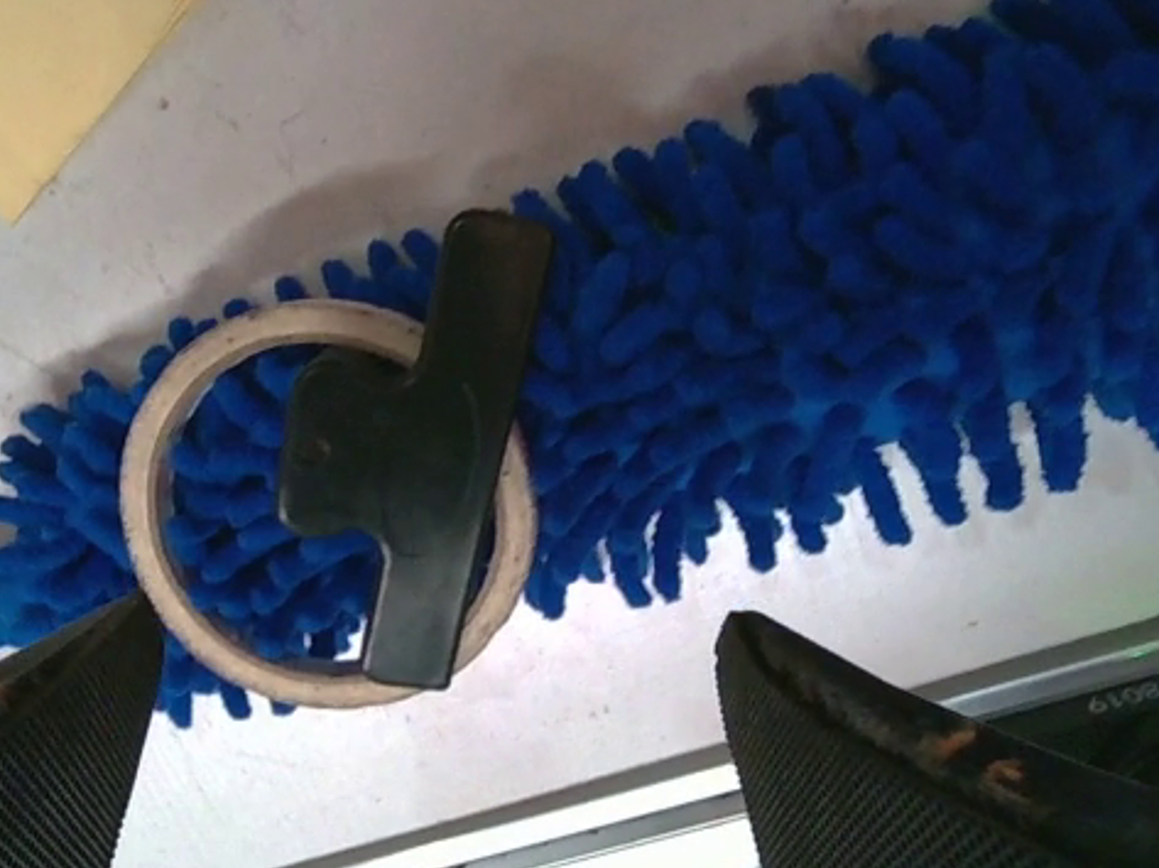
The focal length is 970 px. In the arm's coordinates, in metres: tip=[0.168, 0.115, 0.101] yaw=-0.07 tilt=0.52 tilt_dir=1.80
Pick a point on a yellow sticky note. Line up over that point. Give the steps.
Yellow sticky note: pixel (13, 25)
Going straight down, the gripper lands at: (484, 510)
Error right in the image ≈ -0.114 m
Error up in the image ≈ 0.092 m
Image right, in the arm's axes = (cos(yaw), sin(yaw)) = (cos(-0.07), sin(-0.07)) = (0.998, -0.070)
Image up, in the arm's axes = (-sin(yaw), cos(yaw)) = (0.070, 0.998)
Move = error right × image right + error up × image up = -0.114 × (0.998, -0.070) + 0.092 × (0.070, 0.998) = (-0.107, 0.100) m
Target = tip + move = (0.168, 0.115) + (-0.107, 0.100) = (0.061, 0.215) m
Length of the move = √((-0.107)² + 0.100²) = 0.146 m
Lined up to begin with (within 0.02 m)? 0.146 ≥ 0.02, so no
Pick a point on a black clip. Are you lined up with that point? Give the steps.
Black clip: pixel (393, 449)
Going straight down, the gripper lands at: (484, 510)
Error right in the image ≈ -0.018 m
Error up in the image ≈ 0.013 m
Image right, in the arm's axes = (cos(yaw), sin(yaw)) = (cos(-0.07), sin(-0.07)) = (0.998, -0.070)
Image up, in the arm's axes = (-sin(yaw), cos(yaw)) = (0.070, 0.998)
Move = error right × image right + error up × image up = -0.018 × (0.998, -0.070) + 0.013 × (0.070, 0.998) = (-0.017, 0.014) m
Target = tip + move = (0.168, 0.115) + (-0.017, 0.014) = (0.151, 0.129) m
Length of the move = √((-0.017)² + 0.014²) = 0.022 m
Lined up (within 0.02 m)? 0.022 ≥ 0.02, so no
